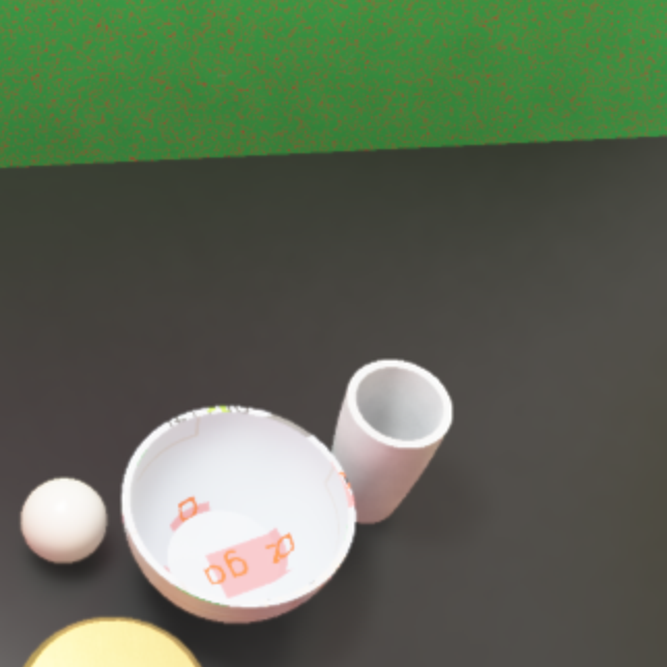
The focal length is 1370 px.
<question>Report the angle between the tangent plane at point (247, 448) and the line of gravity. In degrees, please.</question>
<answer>20 deg</answer>
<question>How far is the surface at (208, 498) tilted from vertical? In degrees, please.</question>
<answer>38 deg</answer>
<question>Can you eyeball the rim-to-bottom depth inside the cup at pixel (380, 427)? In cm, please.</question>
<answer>7.3 centimeters</answer>
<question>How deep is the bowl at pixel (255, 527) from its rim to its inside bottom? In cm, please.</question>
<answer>5.3 centimeters</answer>
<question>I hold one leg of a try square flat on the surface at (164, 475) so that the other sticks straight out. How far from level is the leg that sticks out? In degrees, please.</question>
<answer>24 deg</answer>
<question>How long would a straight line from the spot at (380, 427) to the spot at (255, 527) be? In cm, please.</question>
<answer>8.2 centimeters</answer>
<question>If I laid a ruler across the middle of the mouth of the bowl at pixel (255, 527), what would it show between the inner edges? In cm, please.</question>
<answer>10.2 centimeters</answer>
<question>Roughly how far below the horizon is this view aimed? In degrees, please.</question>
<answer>49 deg</answer>
